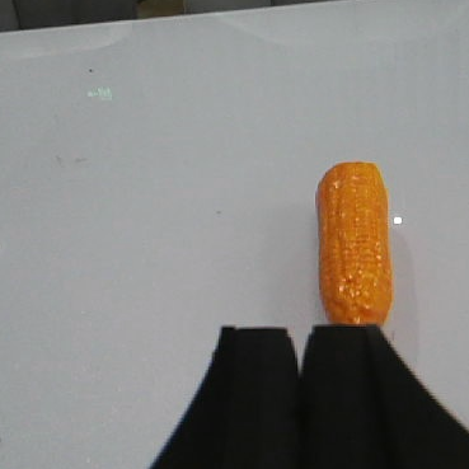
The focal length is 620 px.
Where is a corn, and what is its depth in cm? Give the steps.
Location: (352, 196)
Edge pixels: (319, 245), (388, 243)
Apparent size = sqrt((388 - 319)^2 + (245 - 243)^2) = 69 px
Real size ≈ 3.7 cm
Depth = focal length * real size / apparent size = 620 * 3.7 / 69 = 33.2 cm
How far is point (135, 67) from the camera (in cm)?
70.7
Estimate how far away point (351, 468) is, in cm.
8.0
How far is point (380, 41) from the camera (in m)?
0.688
